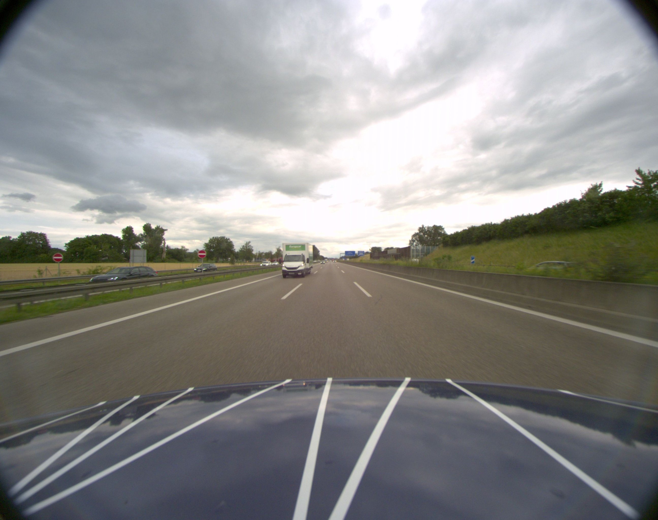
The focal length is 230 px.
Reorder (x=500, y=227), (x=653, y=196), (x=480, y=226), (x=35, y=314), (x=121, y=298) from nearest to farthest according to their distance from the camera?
(x=35, y=314) → (x=121, y=298) → (x=653, y=196) → (x=500, y=227) → (x=480, y=226)

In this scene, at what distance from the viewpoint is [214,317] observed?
720cm

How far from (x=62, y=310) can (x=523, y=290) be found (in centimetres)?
1519

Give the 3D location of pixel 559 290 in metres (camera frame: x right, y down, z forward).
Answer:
(5.94, 0.72, 5.99)

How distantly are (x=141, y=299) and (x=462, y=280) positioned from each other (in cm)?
1470

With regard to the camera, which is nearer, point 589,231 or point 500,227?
point 589,231

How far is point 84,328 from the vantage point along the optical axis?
621cm

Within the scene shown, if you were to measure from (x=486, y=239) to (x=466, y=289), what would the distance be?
64.2 metres

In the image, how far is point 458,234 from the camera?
7497cm

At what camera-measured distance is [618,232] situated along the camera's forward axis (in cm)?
3152

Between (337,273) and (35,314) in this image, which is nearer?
(35,314)

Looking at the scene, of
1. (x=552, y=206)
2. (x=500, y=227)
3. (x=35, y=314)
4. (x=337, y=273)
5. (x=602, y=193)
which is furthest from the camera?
(x=500, y=227)

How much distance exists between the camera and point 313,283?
52.4 ft

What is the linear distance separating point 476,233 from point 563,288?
69039 mm

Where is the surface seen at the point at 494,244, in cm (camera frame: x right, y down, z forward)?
(3896, -423, 5487)

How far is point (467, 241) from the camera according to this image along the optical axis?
71284 millimetres

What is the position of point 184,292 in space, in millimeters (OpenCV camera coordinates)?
(-8197, 1690, 12952)

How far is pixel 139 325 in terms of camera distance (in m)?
6.39

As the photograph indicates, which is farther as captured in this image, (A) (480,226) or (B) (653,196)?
(A) (480,226)

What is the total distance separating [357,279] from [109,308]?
1403cm

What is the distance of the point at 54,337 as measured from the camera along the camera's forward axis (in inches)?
216

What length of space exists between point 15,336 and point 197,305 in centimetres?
427

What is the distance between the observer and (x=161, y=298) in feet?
35.7
